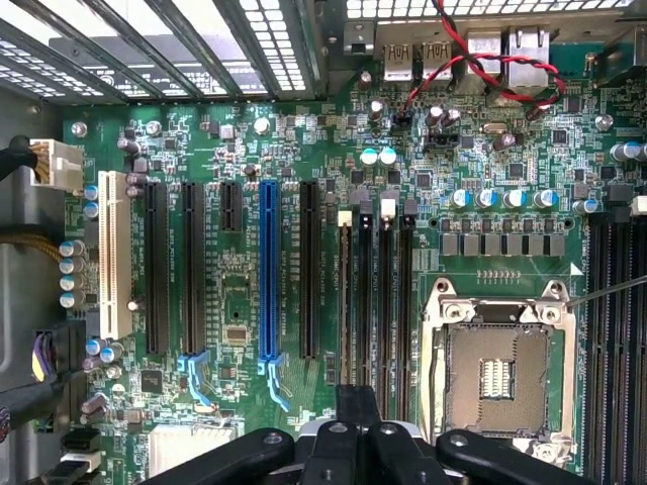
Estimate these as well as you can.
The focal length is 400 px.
Could you tell me how far apart point (x=397, y=180) and point (x=571, y=323) really are?
11.4 cm.
Give me the range from the camera to point (x=73, y=300).
20.9 cm.
What's the camera's distance to point (x=495, y=332)?
20.1 cm.
farther from camera: point (x=21, y=170) or point (x=495, y=39)?
Point (x=21, y=170).
How far off is point (x=21, y=170) from point (x=73, y=300)?
7.0 cm.
